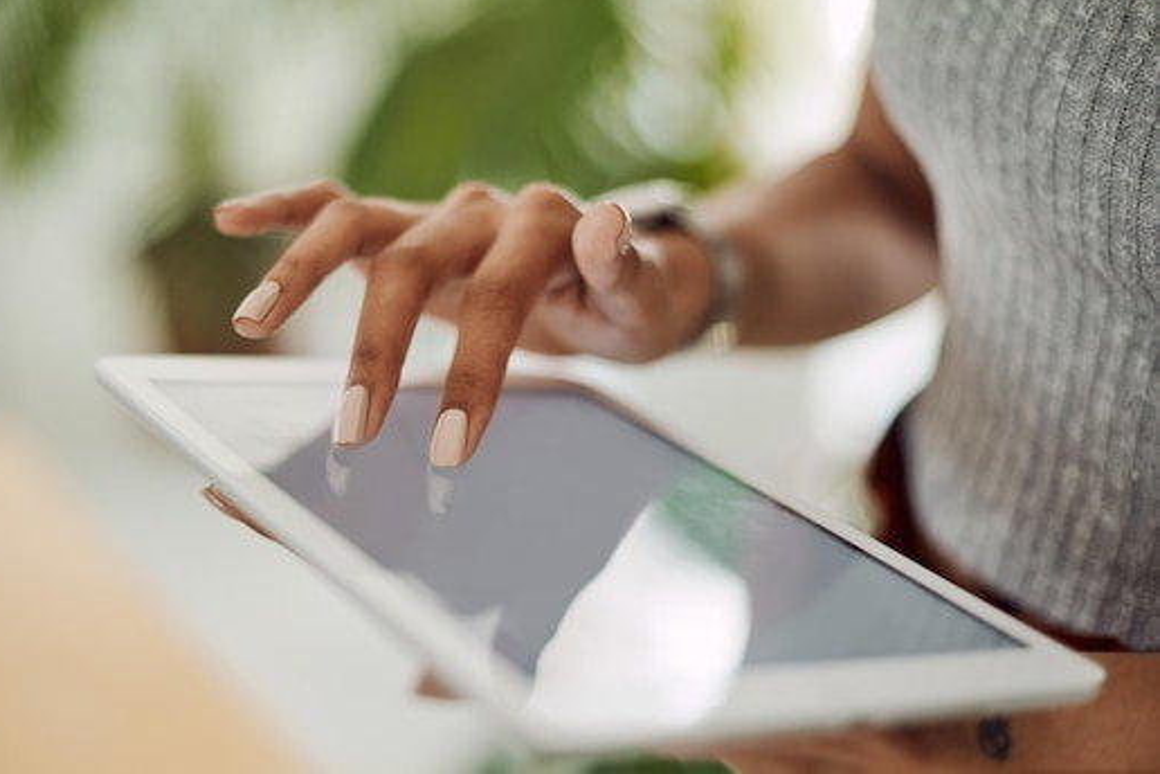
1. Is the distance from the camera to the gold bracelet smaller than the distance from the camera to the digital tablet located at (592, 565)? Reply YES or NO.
NO
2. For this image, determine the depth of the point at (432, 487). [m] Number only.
0.599
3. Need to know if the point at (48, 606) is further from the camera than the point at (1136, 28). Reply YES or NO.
YES
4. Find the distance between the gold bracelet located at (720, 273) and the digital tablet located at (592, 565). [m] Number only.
0.226
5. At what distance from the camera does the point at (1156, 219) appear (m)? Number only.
0.600
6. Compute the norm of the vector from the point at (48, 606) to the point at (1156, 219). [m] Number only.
0.471
